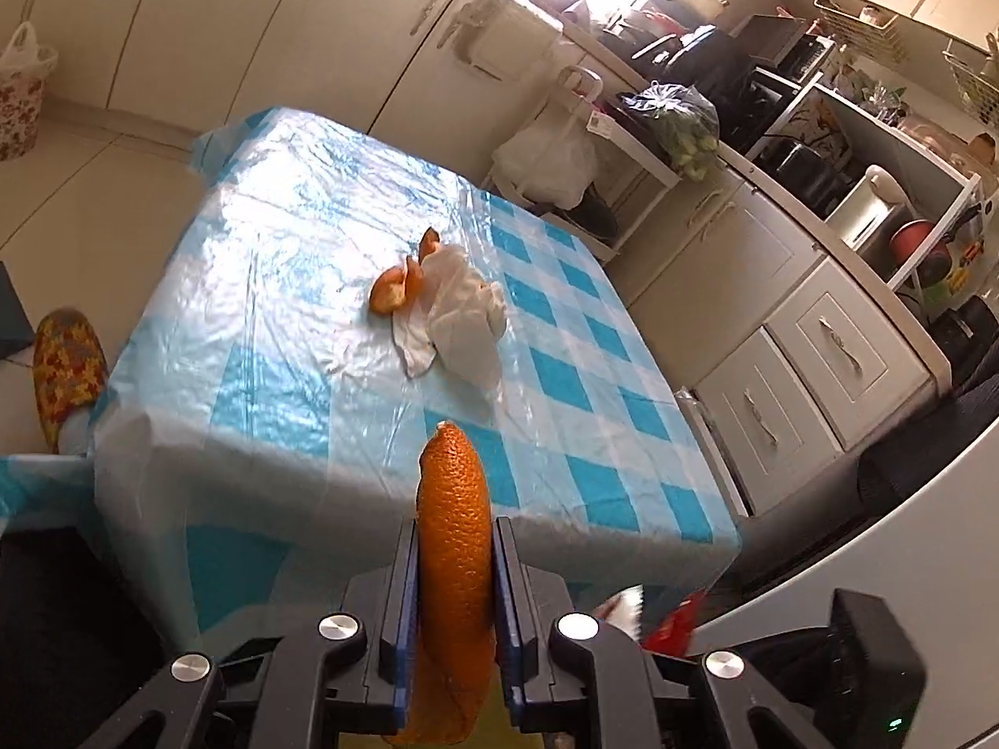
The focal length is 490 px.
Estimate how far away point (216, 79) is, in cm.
91.4
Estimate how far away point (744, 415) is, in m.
0.864
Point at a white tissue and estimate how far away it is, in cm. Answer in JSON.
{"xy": [454, 320], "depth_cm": 31.5}
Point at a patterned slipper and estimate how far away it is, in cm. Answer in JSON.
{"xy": [69, 364], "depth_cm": 46.5}
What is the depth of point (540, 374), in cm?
38.2
